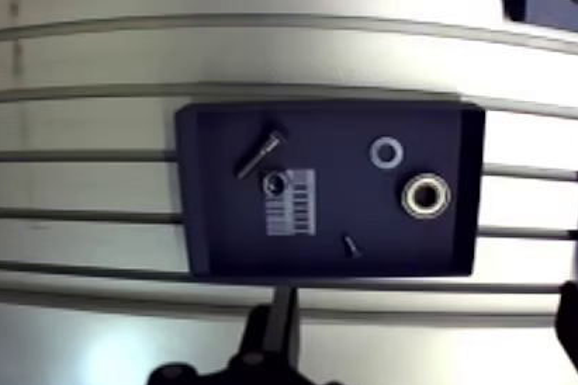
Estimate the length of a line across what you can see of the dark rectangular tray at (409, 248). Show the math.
Real size ≈ 20.8 cm
Opposite edges: (182, 189), (478, 189)
Size in pixels = 478 - 182 = 296 px
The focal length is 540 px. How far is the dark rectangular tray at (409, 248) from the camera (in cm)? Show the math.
Depth = focal length · real size / size in pixels = 540 · 20.8 / 296 = 37.9 cm
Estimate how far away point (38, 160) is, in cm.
38.3
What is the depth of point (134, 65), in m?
0.358
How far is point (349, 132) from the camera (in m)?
0.375
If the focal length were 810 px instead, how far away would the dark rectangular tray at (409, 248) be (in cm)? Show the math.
Depth = focal length · real size / size in pixels = 810 · 20.8 / 296 = 56.9 cm
